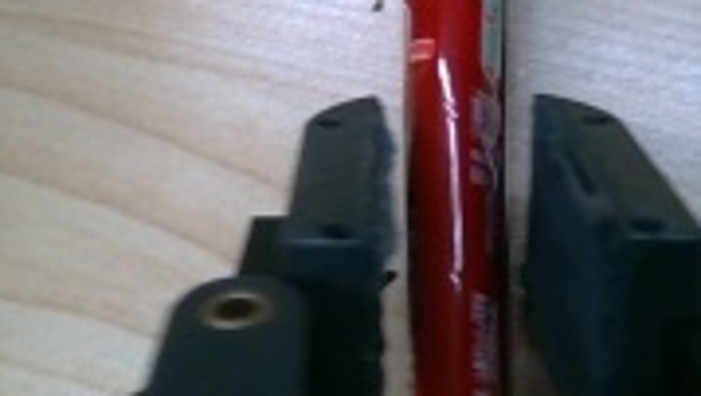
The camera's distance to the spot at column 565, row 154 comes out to 3 inches.
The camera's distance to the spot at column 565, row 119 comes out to 3 inches.
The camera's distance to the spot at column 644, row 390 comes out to 3 inches.
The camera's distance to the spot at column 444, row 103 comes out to 4 inches.
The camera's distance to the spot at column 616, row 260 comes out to 3 inches.
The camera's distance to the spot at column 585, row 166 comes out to 3 inches.
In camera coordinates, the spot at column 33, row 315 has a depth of 5 inches.
